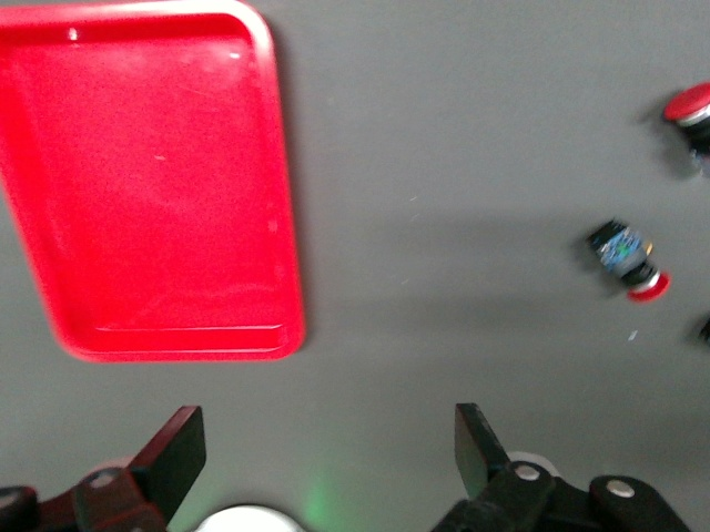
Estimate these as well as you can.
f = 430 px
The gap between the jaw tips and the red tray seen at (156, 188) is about 35cm.
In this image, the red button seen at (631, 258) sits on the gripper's right.
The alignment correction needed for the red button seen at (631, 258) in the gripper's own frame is 27cm right and 5cm up.
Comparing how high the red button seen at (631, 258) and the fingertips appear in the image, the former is higher.
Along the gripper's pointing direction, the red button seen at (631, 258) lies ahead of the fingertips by 24cm.
